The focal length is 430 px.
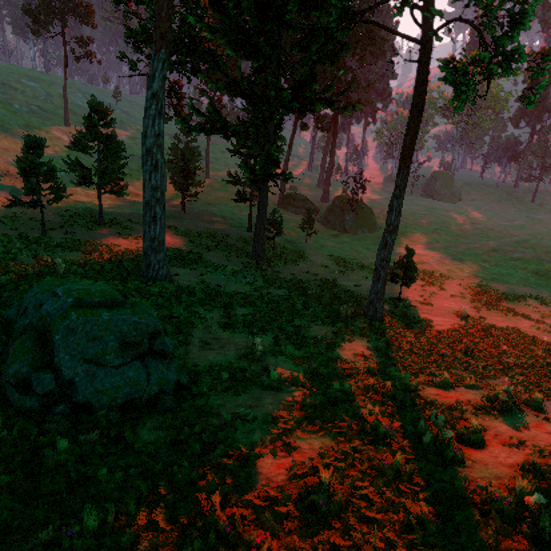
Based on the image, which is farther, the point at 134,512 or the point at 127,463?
the point at 127,463

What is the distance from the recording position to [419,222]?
5909 centimetres

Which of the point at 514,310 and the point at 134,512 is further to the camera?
the point at 514,310

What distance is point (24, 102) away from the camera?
65.1 metres

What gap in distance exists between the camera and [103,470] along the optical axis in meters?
6.85

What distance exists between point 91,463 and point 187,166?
39.2 m

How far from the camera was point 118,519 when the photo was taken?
19.8ft

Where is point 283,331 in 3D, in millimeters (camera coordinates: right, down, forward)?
(344, 2246, 16890)

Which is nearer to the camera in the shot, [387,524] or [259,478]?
[387,524]

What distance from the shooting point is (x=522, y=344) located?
20.2 meters

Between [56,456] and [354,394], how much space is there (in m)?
6.98

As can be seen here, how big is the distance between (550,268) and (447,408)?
37358 mm

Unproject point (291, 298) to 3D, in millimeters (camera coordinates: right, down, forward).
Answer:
(901, 1252, 23029)

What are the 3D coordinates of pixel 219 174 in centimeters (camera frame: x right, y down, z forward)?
(-897, -1636, 7038)

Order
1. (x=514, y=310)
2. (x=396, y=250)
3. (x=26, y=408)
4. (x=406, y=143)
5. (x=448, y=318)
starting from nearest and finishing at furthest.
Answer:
1. (x=26, y=408)
2. (x=406, y=143)
3. (x=448, y=318)
4. (x=514, y=310)
5. (x=396, y=250)

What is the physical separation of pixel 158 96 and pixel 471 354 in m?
18.3

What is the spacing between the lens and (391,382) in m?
12.4

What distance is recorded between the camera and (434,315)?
25.7 m

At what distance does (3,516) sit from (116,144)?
28.7m

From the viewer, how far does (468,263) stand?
41.6 metres

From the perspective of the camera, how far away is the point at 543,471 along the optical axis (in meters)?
7.04

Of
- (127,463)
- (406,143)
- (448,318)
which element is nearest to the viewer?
(127,463)

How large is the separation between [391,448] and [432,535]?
261 centimetres
